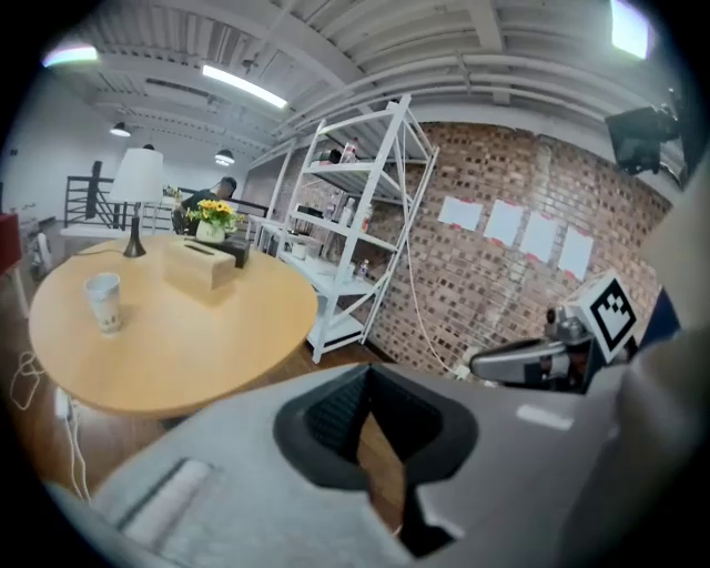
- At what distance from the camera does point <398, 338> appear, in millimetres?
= 1283
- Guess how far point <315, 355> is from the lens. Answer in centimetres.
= 105.9
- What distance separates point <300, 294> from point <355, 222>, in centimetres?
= 51.1
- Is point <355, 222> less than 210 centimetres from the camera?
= Yes.
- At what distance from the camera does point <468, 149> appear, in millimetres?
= 950
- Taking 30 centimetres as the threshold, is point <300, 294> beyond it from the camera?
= Yes.
